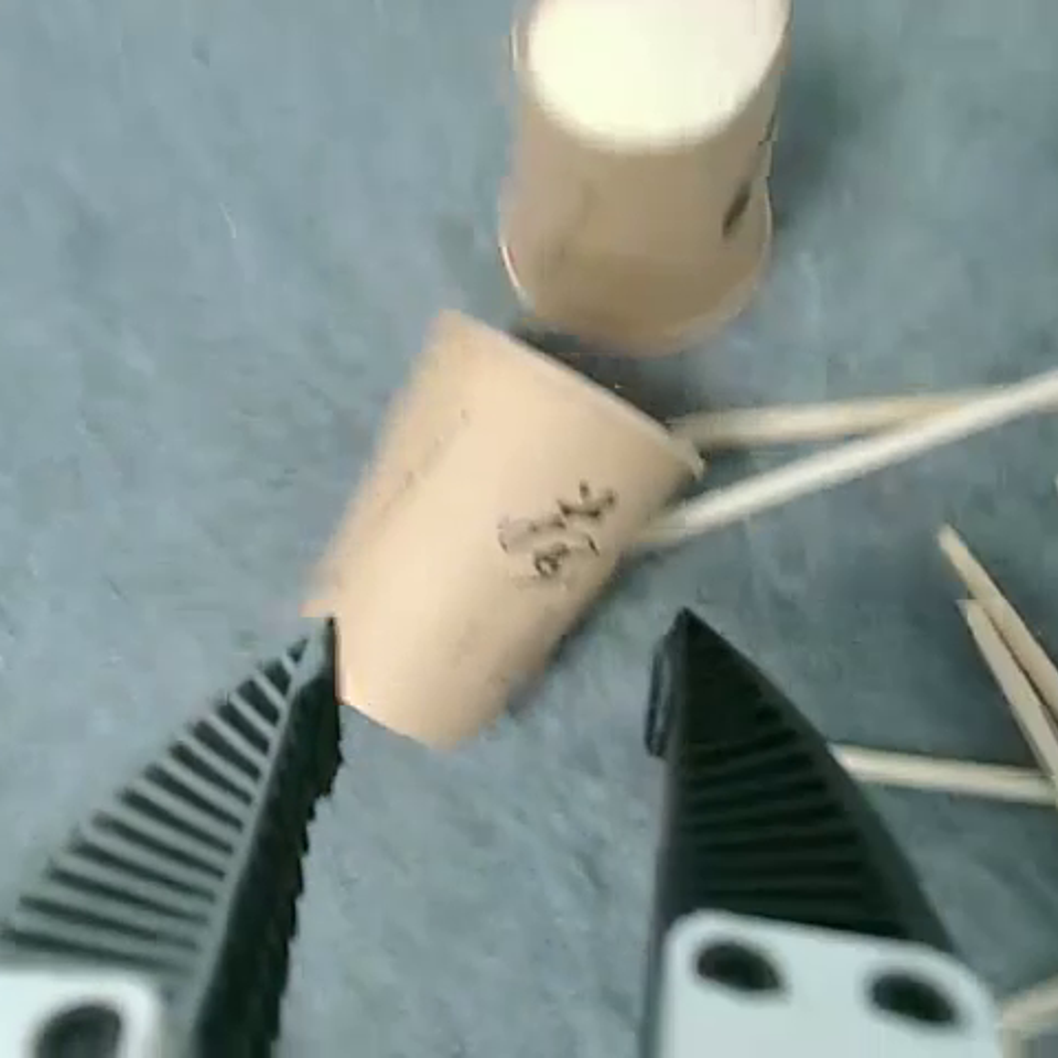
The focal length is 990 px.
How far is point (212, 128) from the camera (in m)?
0.29
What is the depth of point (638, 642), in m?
0.25
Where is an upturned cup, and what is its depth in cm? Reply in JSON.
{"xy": [642, 166], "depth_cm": 19.5}
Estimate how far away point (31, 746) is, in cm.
27.2
